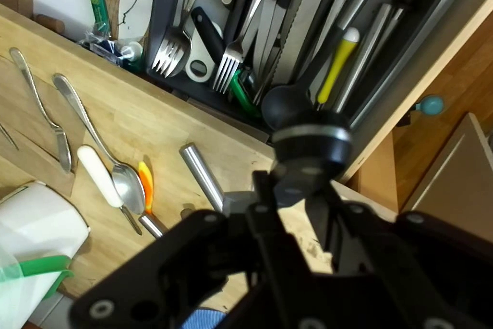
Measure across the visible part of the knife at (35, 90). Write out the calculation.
Physical span ≈ 17.7 cm
Edges: (17, 49), (70, 166)
Span in pixels = sqrt((70 - 17)^2 + (166 - 49)^2) = 128 px
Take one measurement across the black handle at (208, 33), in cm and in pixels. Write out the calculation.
Physical span ≈ 8.2 cm
Edges: (194, 8), (222, 57)
Span in pixels = sqrt((222 - 194)^2 + (57 - 8)^2) = 56 px
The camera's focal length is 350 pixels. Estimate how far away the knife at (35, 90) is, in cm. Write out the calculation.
Distance from the camera = focal length * physical span / span in pixels = 350 * 17.7 / 128 = 48.4 cm
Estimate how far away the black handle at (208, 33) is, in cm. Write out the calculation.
Distance from the camera = focal length * physical span / span in pixels = 350 * 8.2 / 56 = 51.2 cm
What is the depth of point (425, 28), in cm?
42.8
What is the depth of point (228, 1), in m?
0.504
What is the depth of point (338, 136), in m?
0.134
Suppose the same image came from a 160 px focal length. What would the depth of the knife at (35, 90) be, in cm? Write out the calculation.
Distance from the camera = focal length * physical span / span in pixels = 160 * 17.7 / 128 = 22.1 cm
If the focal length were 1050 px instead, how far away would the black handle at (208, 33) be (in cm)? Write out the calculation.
Distance from the camera = focal length * physical span / span in pixels = 1050 * 8.2 / 56 = 153.8 cm
